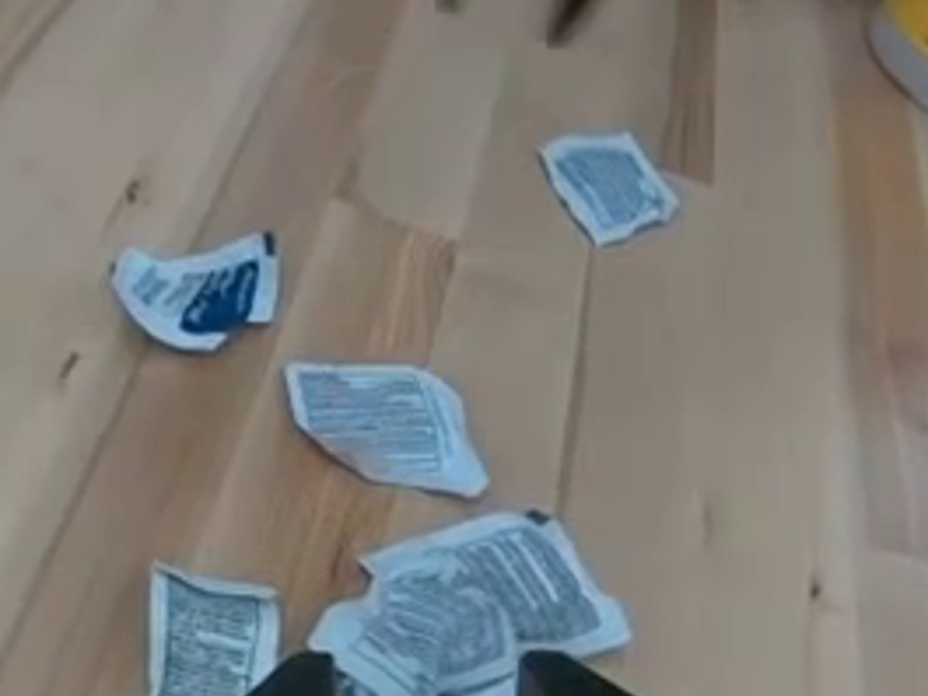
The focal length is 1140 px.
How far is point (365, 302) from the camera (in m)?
0.339
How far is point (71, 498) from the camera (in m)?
0.276
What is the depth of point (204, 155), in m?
0.364
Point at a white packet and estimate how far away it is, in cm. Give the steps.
Location: (372, 410)
Edge pixels: (302, 430), (467, 430)
Span in pixels = 467 − 302 = 165 px
Real span ≈ 4.6 cm
Distance = focal length × real span ÷ span in pixels = 1140 × 4.6 ÷ 165 = 31.8 cm
